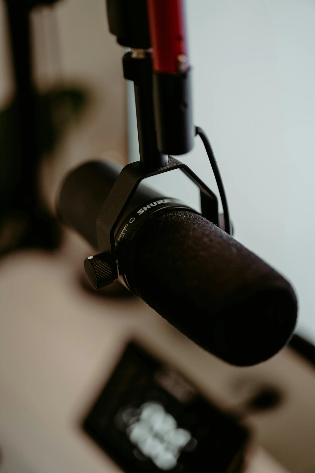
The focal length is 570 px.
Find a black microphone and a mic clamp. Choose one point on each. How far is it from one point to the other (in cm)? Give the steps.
Black microphone: pixel (185, 269), depth ≈ 32.7 cm
Mic clamp: pixel (117, 208), depth ≈ 35.4 cm
Gap across the image ≈ 5.5 cm
Depth gap = 35.4 − 32.7 = 2.7 cm
Total distance = √(gap across the image² + depth gap²) = √(5.5² + 2.7²) = 6.1 cm
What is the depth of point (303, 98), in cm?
47.1
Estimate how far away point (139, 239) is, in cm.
36.7
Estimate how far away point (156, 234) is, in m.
0.360
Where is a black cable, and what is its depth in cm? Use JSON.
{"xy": [216, 176], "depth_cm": 37.5}
